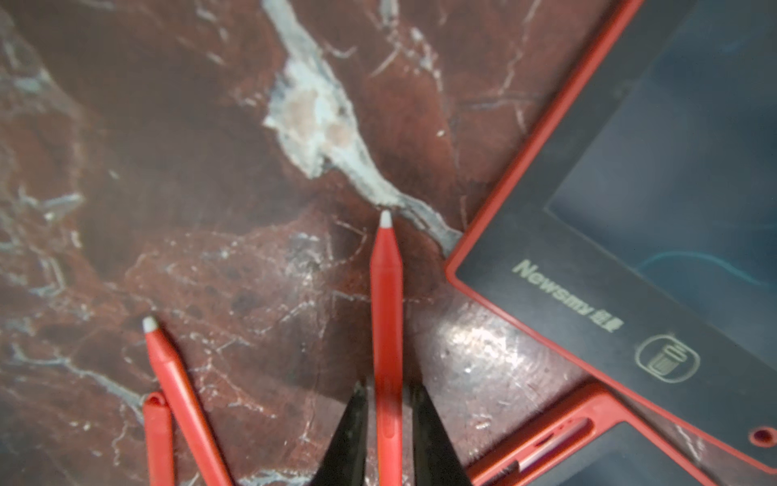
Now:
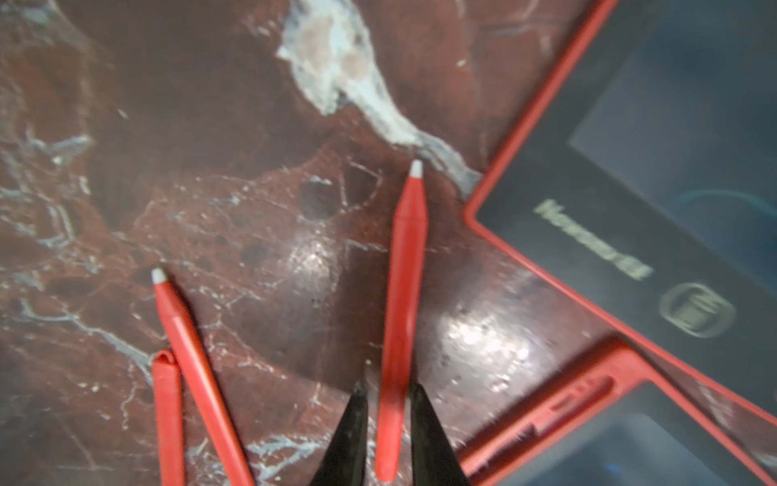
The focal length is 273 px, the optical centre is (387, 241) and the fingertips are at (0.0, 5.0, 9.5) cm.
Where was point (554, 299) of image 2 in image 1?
[533, 347]
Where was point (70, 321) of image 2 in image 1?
[62, 364]
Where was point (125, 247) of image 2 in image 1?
[116, 296]
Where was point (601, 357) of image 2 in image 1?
[580, 399]
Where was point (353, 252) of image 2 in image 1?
[339, 302]
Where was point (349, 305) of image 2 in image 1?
[336, 351]
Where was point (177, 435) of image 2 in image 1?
[168, 471]
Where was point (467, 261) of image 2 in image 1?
[450, 312]
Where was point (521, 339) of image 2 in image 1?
[503, 382]
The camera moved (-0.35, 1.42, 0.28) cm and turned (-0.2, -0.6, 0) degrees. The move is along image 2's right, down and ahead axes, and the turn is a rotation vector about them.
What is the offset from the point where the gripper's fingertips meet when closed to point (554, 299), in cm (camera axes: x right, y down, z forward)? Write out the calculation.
Same point in image 1: (533, 347)
Lens distortion: small, but non-square pixels can throw off triangulation
Depth ≈ 8.4 cm
Right of the camera = (x - centre x) * depth / focal length = (554 - 387) * 8.4 / 273 = 5.1 cm
Down from the camera = (y - centre y) * depth / focal length = (299 - 241) * 8.4 / 273 = 1.8 cm
Offset = (right, down, depth) - fingertips = (5.1, 1.8, 8.4) - (0.0, 5.0, 9.5) = (5.1, -3.2, -1.1) cm
Would the fingertips close on that exact spot? no
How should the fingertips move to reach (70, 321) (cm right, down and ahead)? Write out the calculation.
Same point in image 1: (62, 364)
Lens distortion: small
Without the rotation = (62, 364) rotated by (0.2, 0.6, 0) degrees = (69, 361)
Parallax in y = 361 - 321 = 40 px
Pixels from centre = 361 - 241 = 120 px
Depth = (focal length * move down - pixels from centre * move ahead) / parallax = (273 * 1.42 - 120 * 0.28) / 40 = (387.66 - 33.6) / 40 = 354.06 / 40 = 8.9 cm
Right of the camera ≈ -10.4 cm
Down from the camera ≈ 2.4 cm
Offset = (right, down, depth) - fingertips = (-10.4, 2.4, 8.9) - (0.0, 5.0, 9.5) = (-10.4, -2.6, -0.6) cm
Would the fingertips close on that exact spot? no
